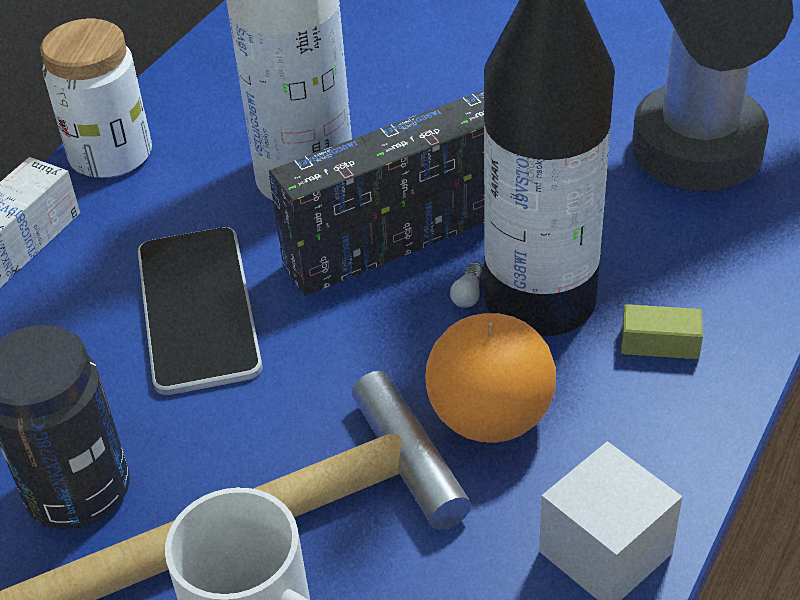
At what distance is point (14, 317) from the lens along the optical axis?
91.2 cm

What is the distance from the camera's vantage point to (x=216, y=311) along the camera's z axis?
89.5 cm

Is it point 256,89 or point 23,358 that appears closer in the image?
point 23,358

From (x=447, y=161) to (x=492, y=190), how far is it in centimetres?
9.3

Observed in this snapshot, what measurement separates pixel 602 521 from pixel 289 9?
1.279 ft

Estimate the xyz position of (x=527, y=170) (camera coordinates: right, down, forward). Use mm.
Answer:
(75, -76, 779)

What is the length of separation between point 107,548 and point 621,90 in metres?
0.561

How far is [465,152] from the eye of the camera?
0.902 m

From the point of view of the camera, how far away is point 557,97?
74.2 centimetres

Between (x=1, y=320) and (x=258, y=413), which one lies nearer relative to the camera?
(x=258, y=413)

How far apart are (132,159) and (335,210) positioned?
21.3 cm

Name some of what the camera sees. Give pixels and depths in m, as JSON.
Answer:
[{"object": "block", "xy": [608, 523], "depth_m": 0.704}, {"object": "jar", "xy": [58, 429], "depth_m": 0.717}]

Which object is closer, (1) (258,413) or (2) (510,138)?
(2) (510,138)

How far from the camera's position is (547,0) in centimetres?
72.0

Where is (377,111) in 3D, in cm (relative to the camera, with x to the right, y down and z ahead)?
(-1.8, -15.1, 105.9)

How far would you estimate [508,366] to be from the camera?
76.8 centimetres

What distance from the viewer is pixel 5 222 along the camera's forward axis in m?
0.919

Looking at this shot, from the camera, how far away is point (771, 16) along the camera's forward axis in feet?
2.871
